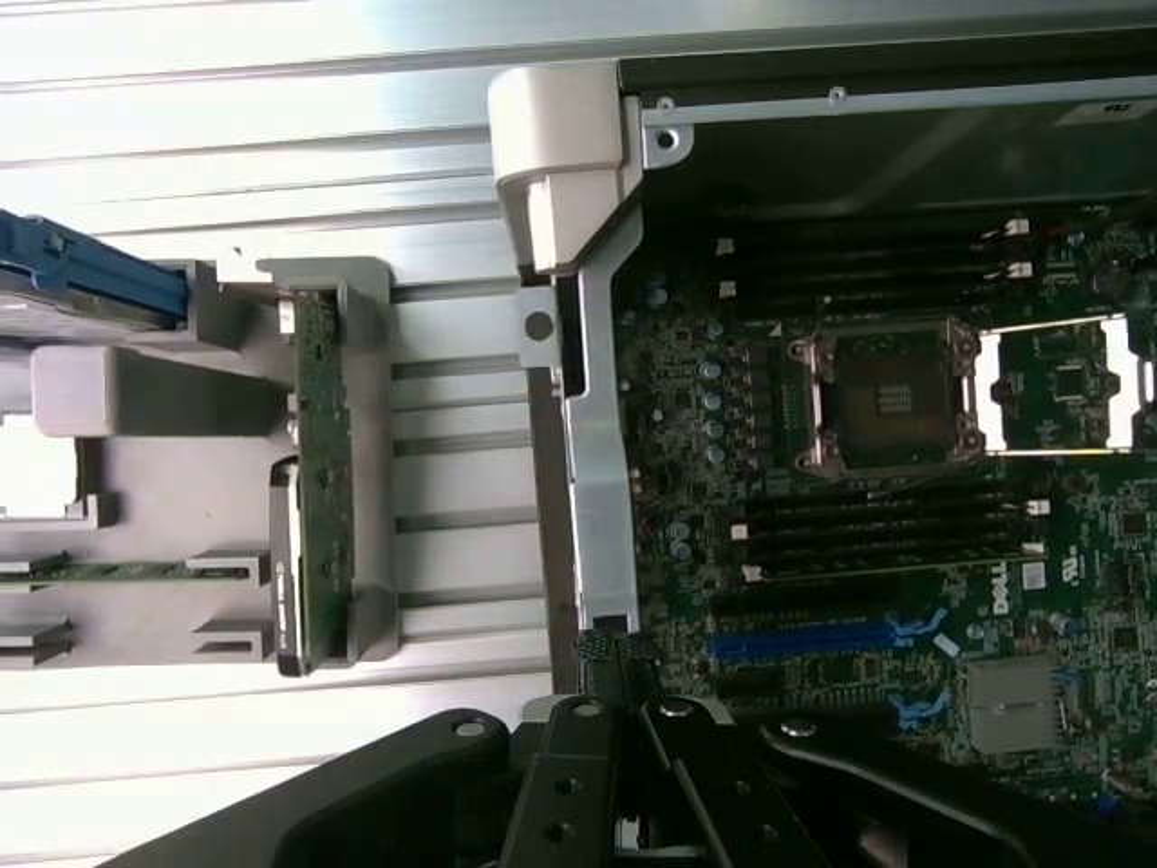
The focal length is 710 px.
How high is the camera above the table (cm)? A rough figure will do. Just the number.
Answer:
37
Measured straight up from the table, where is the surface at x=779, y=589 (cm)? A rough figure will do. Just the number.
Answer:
2
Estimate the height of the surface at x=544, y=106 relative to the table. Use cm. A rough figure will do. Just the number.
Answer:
17
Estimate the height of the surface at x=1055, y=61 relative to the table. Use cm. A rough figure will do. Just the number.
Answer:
16
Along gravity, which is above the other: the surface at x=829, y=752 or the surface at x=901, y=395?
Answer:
surface at x=829, y=752
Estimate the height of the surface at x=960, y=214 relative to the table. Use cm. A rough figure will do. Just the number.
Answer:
2
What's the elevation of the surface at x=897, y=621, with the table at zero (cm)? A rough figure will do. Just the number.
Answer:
2
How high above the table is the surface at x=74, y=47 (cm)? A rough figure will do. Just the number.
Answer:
0
